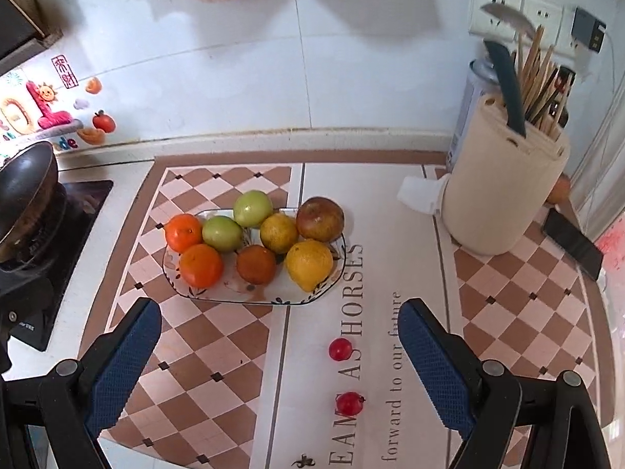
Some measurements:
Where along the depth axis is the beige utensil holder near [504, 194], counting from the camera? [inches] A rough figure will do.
13 in
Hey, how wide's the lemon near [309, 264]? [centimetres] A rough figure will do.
6 cm
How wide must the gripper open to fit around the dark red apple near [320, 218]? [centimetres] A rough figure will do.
7 cm
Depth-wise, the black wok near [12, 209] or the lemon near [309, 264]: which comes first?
the lemon
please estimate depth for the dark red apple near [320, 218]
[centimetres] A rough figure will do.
41 cm
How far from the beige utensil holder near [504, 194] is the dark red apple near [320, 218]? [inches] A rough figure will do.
10 in
